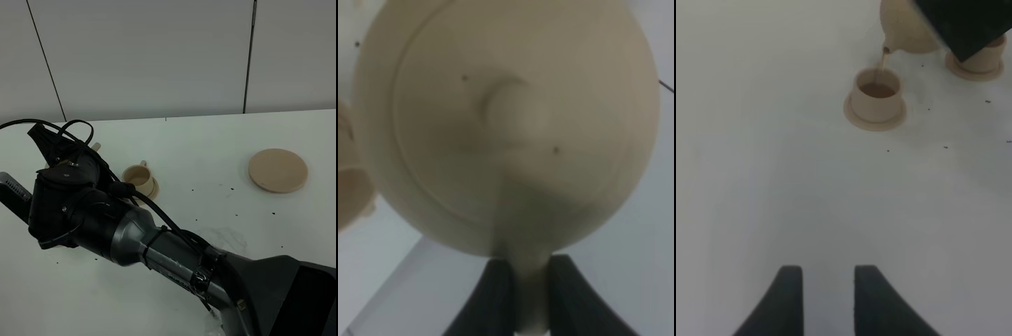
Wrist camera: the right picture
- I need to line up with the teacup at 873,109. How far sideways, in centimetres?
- It comes to 6.9 cm to the right.
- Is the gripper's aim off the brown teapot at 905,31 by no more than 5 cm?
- nope
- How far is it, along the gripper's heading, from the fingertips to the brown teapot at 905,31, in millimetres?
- I'd say 308 mm.
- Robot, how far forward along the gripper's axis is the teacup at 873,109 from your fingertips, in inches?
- 12.5 in more.
